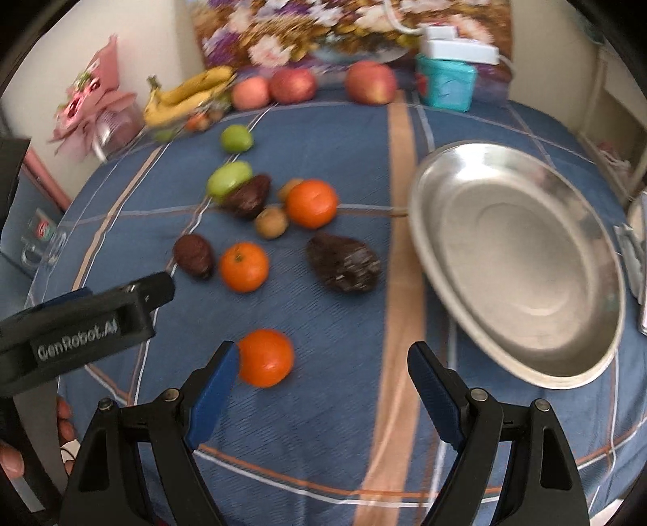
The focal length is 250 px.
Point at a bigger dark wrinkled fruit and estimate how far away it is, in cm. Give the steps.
Location: (344, 262)
Edge pixels: (335, 291), (349, 237)
Apparent size = √((349 − 335)² + (291 − 237)²) = 56 px
Physical size ≈ 3.5 cm
Depth = focal length × physical size / apparent size = 250 × 3.5 / 56 = 15.6 cm
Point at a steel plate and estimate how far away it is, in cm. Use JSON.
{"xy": [525, 376], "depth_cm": 9.3}
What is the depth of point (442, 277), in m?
0.129
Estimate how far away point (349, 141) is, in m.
0.247
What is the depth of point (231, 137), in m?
0.262
